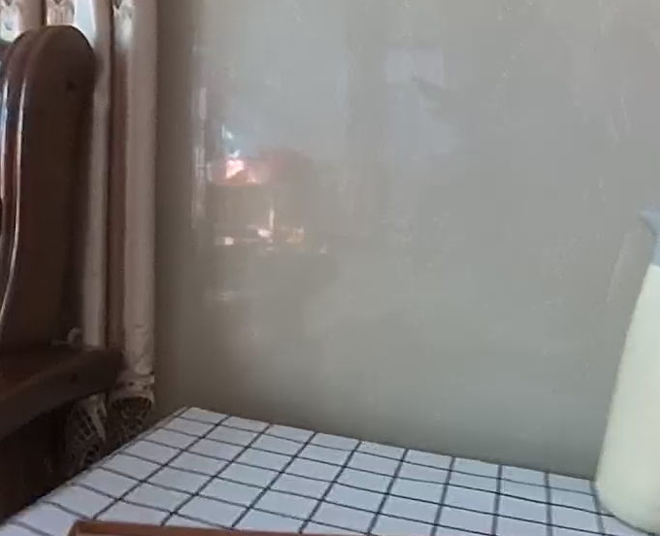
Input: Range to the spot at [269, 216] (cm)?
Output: 77.6 cm
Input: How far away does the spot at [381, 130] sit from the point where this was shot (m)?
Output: 0.740 m
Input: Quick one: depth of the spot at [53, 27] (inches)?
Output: 26.6 in
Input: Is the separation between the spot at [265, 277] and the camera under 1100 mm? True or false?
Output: true
